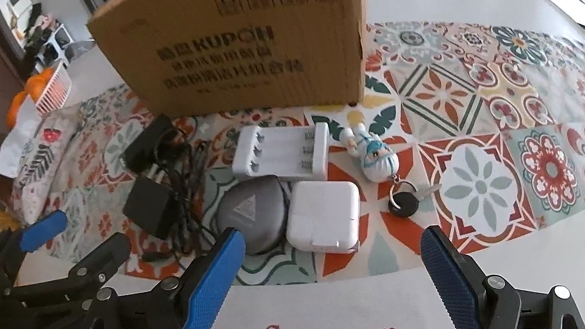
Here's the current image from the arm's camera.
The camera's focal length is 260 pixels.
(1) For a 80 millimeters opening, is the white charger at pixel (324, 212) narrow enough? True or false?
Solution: true
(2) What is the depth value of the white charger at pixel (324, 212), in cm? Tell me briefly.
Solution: Looking through the camera, the white charger at pixel (324, 212) is about 15.8 centimeters away.
